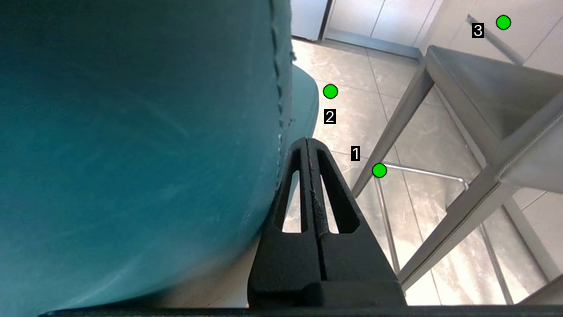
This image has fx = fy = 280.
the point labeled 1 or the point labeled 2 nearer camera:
the point labeled 1
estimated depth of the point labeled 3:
139 cm
